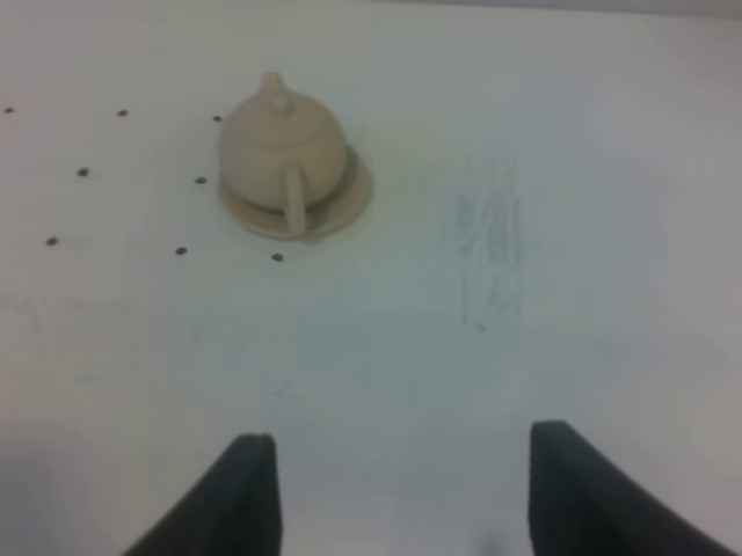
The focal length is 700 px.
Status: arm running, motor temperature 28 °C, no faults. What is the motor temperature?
28 °C
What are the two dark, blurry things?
They are the fingers of the gripper.
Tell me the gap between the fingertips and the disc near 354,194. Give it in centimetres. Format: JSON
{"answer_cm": 38.6}
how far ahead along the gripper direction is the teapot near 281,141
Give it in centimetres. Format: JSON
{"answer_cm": 34.5}
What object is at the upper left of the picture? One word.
Teapot
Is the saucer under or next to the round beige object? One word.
Under
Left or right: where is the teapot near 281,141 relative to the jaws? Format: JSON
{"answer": "left"}
